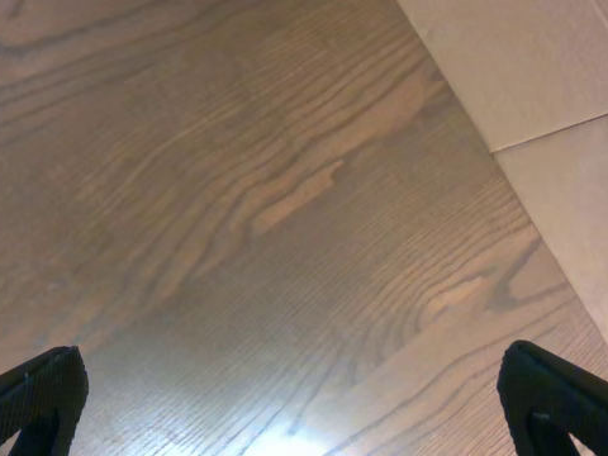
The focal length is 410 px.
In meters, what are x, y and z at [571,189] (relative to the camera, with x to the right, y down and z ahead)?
(0.307, -0.044, 0.485)

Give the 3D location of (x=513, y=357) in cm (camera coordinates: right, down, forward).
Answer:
(4.7, 2.9, 9.5)

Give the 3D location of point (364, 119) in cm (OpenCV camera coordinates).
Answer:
(6.3, -11.5, 43.9)

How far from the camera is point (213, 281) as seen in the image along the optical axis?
15.34 inches

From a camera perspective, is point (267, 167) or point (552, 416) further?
point (267, 167)

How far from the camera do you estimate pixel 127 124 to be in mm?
377

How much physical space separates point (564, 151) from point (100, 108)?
19.69 inches

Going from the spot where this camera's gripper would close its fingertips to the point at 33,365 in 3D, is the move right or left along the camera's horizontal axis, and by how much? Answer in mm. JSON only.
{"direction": "left", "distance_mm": 46}

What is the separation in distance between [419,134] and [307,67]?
14.2cm

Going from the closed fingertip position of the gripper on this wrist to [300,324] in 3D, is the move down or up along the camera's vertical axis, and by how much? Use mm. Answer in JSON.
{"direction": "down", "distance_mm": 62}

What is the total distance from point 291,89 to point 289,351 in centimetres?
26.4

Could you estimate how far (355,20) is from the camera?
1.455ft

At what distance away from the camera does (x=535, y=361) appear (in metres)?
0.087

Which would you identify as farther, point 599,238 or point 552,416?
point 599,238

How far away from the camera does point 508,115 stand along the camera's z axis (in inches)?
18.59

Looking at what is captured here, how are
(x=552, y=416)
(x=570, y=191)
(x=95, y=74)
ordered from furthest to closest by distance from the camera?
(x=570, y=191) → (x=95, y=74) → (x=552, y=416)

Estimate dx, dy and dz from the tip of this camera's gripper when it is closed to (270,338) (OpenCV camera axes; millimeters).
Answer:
(-28, 74, 306)

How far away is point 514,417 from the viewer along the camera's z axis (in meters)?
0.094

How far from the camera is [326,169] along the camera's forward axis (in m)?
0.425

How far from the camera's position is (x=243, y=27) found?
411mm

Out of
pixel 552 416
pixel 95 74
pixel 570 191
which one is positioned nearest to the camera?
pixel 552 416

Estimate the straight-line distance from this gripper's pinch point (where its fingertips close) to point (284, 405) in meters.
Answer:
0.336

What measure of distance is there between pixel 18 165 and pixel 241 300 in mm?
236

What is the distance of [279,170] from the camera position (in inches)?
16.23

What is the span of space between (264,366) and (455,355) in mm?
209

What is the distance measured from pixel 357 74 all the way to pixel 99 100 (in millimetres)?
261

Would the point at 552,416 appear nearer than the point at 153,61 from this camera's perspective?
Yes
